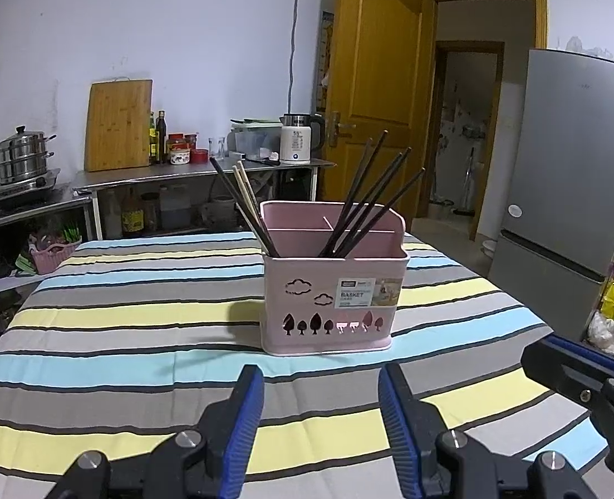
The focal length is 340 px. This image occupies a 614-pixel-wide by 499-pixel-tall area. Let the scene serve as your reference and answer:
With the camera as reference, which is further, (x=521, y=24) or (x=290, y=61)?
(x=521, y=24)

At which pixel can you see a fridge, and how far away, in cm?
(575, 170), 90.3 cm

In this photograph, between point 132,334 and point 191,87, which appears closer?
point 132,334

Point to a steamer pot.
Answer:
(22, 161)

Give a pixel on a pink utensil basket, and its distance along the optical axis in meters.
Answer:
(333, 292), 0.330 meters

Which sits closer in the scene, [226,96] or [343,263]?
[343,263]

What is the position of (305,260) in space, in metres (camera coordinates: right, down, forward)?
(-0.001, 0.010, 0.311)

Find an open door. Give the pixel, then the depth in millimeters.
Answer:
(369, 86), 1729 millimeters

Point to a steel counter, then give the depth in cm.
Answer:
[157,172], 129.5 cm

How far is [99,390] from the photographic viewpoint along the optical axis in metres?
0.26

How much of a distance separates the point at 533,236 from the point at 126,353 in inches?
51.54

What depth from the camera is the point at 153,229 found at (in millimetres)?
1565

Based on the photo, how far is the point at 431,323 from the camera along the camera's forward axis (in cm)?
40.8

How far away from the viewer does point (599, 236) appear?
860 mm

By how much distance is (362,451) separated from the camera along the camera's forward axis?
0.23 m

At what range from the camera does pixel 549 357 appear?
0.12 metres

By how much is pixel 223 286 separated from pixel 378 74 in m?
1.72

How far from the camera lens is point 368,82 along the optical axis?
5.637ft

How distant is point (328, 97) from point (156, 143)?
34.87 inches

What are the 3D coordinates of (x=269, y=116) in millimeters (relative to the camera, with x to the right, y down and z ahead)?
(-214, -758, 1844)

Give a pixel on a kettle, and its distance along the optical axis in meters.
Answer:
(296, 145), 1.511 meters

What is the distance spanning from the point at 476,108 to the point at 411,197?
7.234ft

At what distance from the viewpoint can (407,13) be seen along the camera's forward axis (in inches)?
65.36
